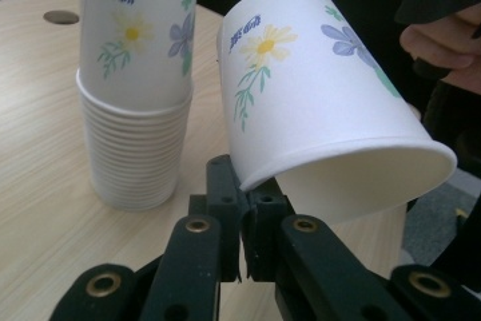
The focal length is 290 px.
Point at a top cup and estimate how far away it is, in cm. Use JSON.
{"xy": [136, 31], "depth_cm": 13.6}
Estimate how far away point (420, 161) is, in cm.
9.7
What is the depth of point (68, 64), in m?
0.35
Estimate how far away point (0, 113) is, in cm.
27.8
